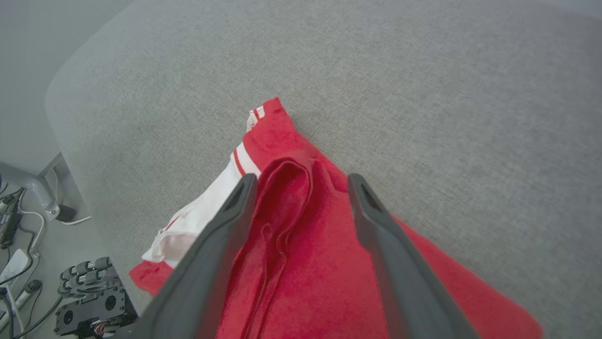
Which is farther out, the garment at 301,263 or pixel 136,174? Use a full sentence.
For the garment at 301,263 versus pixel 136,174, the deeper object is pixel 136,174.
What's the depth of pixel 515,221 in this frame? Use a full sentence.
Pixel 515,221 has a depth from the camera of 13.8 centimeters.
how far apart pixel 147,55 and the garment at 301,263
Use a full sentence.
Going straight from pixel 147,55 to the garment at 301,263 covers 35.6 centimeters.
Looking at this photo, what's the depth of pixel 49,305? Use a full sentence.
Pixel 49,305 appears at a camera distance of 58.9 centimeters.
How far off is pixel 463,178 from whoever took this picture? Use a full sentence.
The distance from the camera to pixel 463,178 is 15.5 centimeters.
